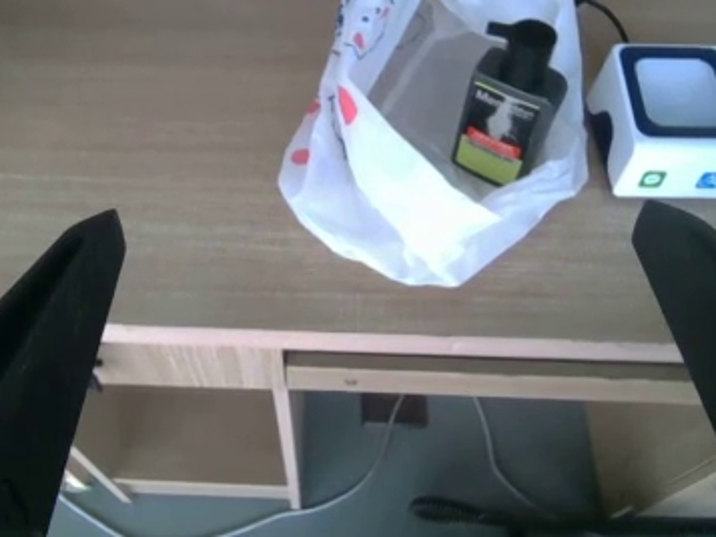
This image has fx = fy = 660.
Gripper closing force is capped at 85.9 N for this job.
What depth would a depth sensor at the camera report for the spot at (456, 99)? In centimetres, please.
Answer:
57.1 centimeters
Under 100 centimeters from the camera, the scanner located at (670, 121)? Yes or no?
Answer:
yes
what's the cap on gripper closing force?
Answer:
The gripper closing force is capped at 85.9 N.
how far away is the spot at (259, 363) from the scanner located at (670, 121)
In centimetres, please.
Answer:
35.4 centimeters
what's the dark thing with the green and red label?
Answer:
a pump bottle
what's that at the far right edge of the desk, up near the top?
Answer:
white box-shaped device, dark-rimmed top panel
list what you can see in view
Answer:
A wooden desk with a drawer and open shelf, a white plastic bag, a dark pump bottle, a white boxy device, cables and two black gripper fingers.
